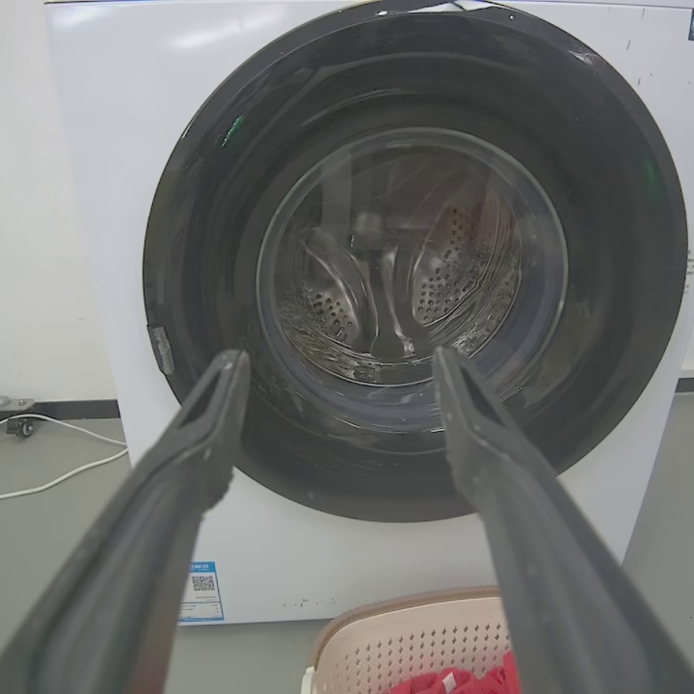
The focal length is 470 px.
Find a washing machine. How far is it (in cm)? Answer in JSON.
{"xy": [394, 176], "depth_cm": 44.6}
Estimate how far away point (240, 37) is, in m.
0.377
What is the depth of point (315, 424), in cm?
50.4
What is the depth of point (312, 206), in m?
0.454
